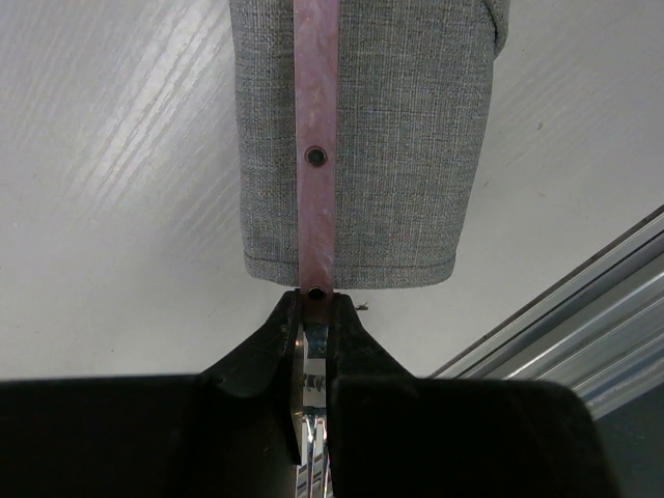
Between pixel (644, 132) and pixel (613, 358), which is at greater depth?
Answer:
pixel (613, 358)
Can you tell me which is farther away, pixel (258, 18) or pixel (488, 372)?
Answer:
pixel (488, 372)
What's the depth to pixel (616, 449)? In centimetres, please.
Answer:
approx. 29.8 cm
ok so pixel (606, 270) and pixel (221, 223), which one is further away from the camera in this shot
Answer:
pixel (606, 270)
